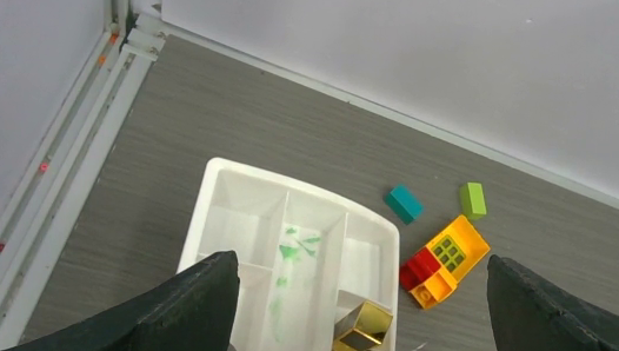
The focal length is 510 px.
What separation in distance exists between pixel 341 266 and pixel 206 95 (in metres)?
0.402

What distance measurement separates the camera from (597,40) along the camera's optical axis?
2.008ft

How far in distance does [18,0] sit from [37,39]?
0.068 m

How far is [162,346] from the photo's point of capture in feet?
0.310

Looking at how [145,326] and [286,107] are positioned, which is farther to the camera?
[286,107]

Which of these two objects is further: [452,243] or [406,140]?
[406,140]

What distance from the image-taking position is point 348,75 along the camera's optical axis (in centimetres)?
77.0

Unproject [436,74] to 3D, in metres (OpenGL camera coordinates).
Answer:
(0.184, 0.146, -0.727)

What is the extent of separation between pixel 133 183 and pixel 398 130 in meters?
0.384

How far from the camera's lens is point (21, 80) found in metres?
0.553

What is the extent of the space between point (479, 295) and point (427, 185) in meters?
0.176

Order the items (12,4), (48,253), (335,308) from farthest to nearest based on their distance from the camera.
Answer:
1. (48,253)
2. (12,4)
3. (335,308)

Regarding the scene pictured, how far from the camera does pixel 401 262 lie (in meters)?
0.677

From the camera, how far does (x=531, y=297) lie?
0.326 ft

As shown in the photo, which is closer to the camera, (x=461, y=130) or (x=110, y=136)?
(x=110, y=136)

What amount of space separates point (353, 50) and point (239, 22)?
0.162 metres

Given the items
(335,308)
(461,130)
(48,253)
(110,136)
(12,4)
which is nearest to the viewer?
(335,308)

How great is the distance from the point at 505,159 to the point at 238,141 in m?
0.441

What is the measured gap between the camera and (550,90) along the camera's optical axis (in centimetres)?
69.8

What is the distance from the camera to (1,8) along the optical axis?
1.556 feet

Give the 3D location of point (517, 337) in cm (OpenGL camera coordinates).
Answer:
(4.7, -3.7, -10.9)

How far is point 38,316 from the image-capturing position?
53.8cm

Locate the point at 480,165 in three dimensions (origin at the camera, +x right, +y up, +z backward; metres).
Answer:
(0.277, 0.017, -0.796)
